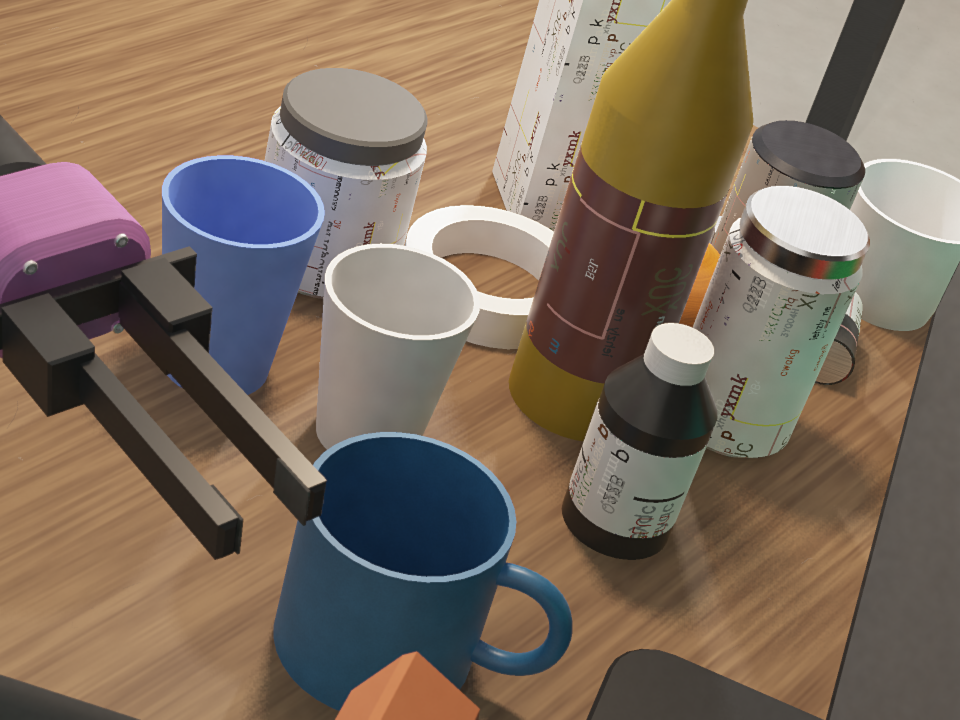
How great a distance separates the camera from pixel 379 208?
90.9cm

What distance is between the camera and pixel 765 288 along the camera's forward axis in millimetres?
850

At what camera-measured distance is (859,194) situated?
1023mm

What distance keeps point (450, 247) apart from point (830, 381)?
0.234 metres

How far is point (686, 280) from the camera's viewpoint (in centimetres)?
85.1

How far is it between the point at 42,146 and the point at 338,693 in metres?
0.436

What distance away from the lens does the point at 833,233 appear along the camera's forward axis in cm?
85.6

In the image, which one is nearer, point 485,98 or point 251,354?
point 251,354

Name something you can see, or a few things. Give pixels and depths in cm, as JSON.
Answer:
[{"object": "jar", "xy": [776, 313], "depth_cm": 85.5}, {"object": "cup", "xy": [903, 253], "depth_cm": 101.2}]

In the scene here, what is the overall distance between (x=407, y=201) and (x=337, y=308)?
151 mm

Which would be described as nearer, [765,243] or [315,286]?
[765,243]

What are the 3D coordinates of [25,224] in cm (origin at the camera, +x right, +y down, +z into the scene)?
(-15.3, -4.6, 57.6)

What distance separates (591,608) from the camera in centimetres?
80.3

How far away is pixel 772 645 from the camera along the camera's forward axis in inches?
31.95

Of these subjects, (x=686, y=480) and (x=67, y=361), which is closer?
(x=67, y=361)

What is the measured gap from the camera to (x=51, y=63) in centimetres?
107.4

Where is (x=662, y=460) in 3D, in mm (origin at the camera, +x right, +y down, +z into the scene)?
(85, 47, 796)

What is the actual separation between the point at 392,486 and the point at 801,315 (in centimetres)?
23.6
